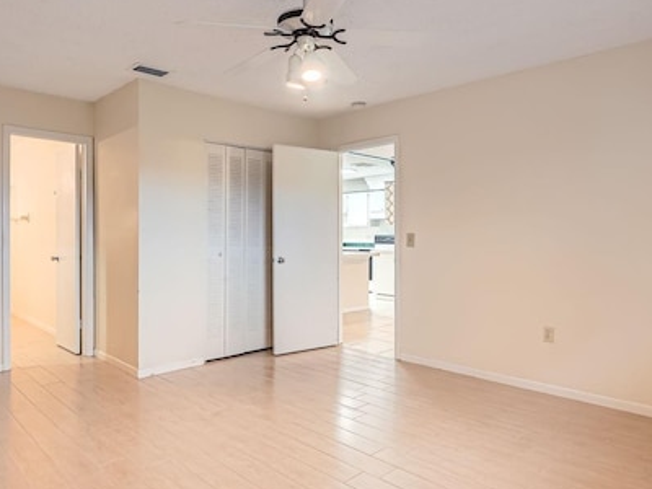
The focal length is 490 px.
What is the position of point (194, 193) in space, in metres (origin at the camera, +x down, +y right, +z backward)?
(-0.45, -1.15, -4.28)

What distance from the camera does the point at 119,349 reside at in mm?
4215

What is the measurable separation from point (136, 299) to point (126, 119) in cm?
150

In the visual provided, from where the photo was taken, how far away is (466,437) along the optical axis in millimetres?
2834

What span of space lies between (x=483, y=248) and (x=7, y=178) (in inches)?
157

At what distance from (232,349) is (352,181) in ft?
18.3

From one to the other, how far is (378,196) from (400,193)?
498cm

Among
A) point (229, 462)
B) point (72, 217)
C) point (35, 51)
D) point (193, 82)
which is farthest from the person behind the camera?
point (72, 217)

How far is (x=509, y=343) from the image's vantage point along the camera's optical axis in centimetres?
383

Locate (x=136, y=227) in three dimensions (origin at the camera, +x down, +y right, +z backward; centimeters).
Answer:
(-14, -154, -395)

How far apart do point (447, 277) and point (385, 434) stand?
171cm

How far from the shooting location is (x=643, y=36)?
10.1 ft

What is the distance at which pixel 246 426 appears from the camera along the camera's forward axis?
2.97 m

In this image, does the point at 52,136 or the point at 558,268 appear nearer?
the point at 558,268

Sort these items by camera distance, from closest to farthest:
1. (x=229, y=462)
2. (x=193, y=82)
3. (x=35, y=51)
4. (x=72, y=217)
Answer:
(x=229, y=462) → (x=35, y=51) → (x=193, y=82) → (x=72, y=217)

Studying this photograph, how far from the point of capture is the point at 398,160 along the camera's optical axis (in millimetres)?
4525

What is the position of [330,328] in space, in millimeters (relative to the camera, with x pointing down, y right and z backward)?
(866, 38, -5056)

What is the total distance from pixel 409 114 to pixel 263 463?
3194mm

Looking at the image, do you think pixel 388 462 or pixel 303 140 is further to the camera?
pixel 303 140

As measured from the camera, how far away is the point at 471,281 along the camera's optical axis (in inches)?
160

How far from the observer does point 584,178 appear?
3.45 m

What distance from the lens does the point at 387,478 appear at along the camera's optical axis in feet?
7.72

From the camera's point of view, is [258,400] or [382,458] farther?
[258,400]
